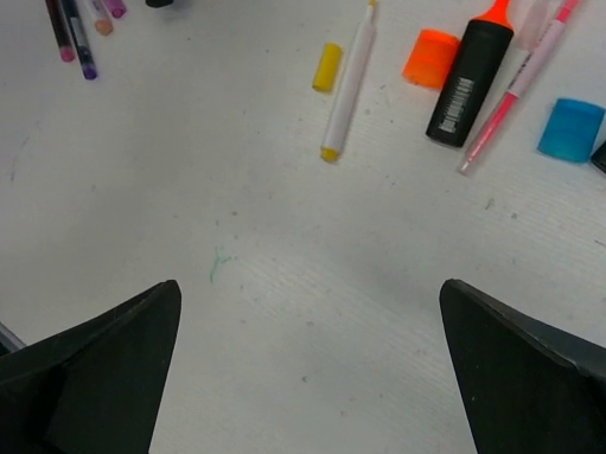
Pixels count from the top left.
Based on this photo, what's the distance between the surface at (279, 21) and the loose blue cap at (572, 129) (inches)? ~8.2 in.
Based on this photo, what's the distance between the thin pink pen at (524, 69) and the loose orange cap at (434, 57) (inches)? ~2.0 in.
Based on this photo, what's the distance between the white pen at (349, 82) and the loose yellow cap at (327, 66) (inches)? ~0.7 in.
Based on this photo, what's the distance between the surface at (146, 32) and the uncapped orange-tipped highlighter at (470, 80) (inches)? ~10.3 in.
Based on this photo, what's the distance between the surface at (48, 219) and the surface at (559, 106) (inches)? ~15.6 in.
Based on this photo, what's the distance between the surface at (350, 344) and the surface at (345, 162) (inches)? ~4.6 in.
